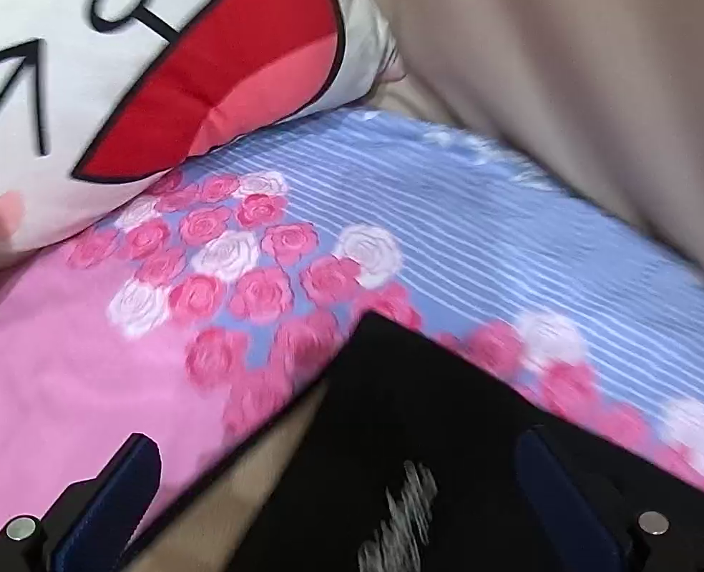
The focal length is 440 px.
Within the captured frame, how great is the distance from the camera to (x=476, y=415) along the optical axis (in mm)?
158

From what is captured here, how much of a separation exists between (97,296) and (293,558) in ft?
0.566

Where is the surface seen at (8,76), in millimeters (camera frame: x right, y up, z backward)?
(-171, 109, -154)

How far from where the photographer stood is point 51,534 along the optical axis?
2.36 inches

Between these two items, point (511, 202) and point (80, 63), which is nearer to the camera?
point (80, 63)

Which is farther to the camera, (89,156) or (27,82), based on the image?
(89,156)

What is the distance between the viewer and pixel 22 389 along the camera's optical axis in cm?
17.5

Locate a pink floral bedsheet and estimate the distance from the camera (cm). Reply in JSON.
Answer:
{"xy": [51, 355], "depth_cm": 18.9}

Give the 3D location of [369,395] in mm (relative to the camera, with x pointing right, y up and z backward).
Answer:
(7, -42, -166)

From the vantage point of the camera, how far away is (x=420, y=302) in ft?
0.693

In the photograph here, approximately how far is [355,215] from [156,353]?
132mm

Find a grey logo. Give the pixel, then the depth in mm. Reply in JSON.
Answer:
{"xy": [398, 538], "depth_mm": 132}

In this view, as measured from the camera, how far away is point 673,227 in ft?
0.675

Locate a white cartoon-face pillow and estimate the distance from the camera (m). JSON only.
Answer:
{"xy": [138, 24], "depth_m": 0.175}

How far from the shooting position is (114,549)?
74 mm

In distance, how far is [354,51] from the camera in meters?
0.254

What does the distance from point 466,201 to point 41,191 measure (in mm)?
252

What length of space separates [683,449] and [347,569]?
16.2 cm

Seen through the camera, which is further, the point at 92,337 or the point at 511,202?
the point at 511,202

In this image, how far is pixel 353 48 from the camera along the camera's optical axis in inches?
9.92
